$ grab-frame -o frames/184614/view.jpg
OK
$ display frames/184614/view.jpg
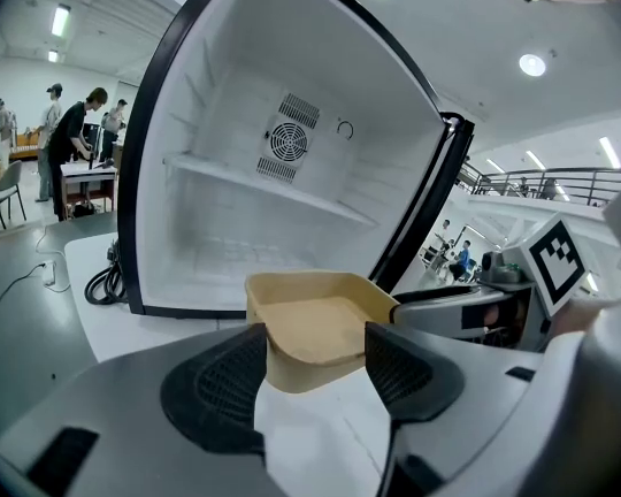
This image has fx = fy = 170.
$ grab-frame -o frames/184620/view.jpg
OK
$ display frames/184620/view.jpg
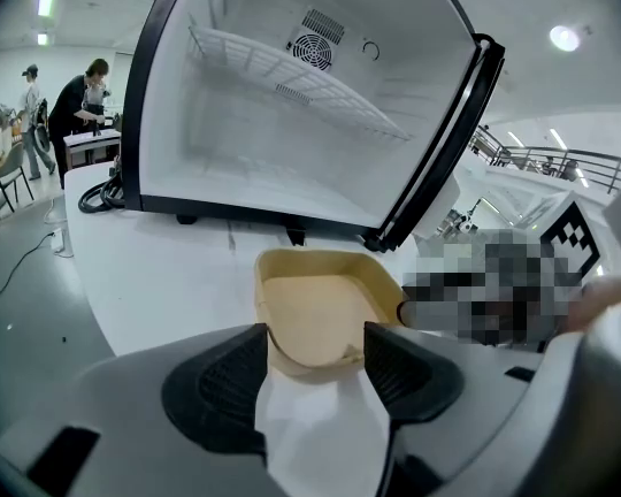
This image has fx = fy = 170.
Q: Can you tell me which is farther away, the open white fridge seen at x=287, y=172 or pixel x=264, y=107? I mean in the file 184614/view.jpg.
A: The open white fridge seen at x=287, y=172
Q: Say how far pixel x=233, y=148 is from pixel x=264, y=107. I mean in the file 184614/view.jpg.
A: About 10.4cm
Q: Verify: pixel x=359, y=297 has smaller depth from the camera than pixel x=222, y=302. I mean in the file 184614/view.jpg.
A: Yes
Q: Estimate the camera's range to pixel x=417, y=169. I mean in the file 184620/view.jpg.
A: About 26.0cm
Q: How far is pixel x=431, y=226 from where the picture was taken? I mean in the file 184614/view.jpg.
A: About 28.3cm
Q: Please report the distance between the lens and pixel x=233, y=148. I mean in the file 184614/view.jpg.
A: About 29.8cm
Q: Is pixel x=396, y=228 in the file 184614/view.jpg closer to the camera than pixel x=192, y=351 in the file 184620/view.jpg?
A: No
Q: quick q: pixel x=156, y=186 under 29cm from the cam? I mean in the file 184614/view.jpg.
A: Yes
